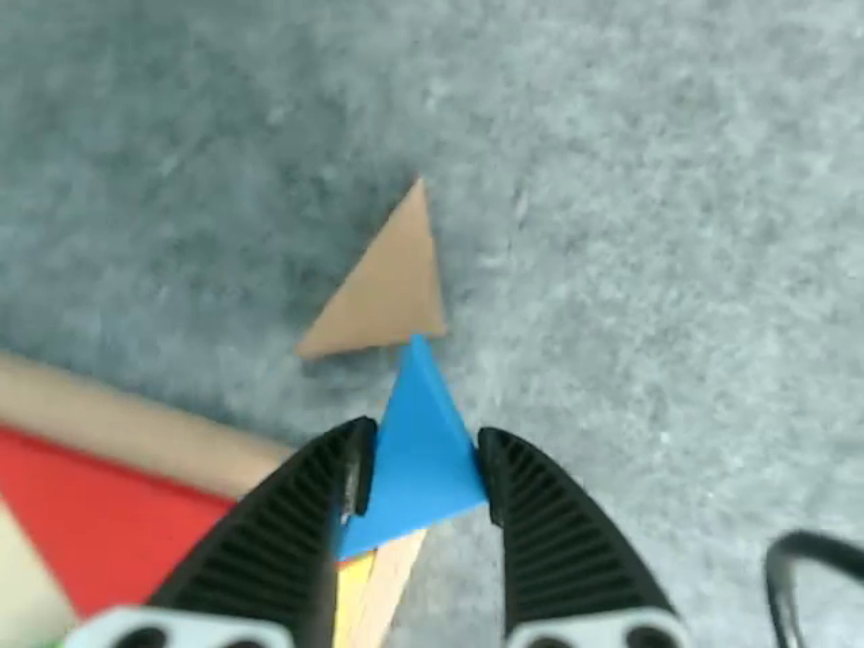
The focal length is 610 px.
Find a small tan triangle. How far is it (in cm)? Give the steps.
Pixel: (388, 300)
Endpoints: (356, 264), (445, 328)
Span in the image = √((445 - 356)² + (328 - 264)²) = 110 px
Real span ≈ 2.5 cm
Distance = focal length × real span / span in the image = 610 × 2.5 / 110 = 13.9 cm
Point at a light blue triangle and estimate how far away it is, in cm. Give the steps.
Pixel: (427, 482)
Endpoints: (377, 446), (481, 480)
Span in the image = √((481 - 377)² + (480 - 446)²) = 109 px
Real span ≈ 2.1 cm
Distance = focal length × real span / span in the image = 610 × 2.1 / 109 = 11.8 cm
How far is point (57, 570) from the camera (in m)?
0.145
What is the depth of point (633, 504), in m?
0.151
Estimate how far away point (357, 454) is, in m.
0.110
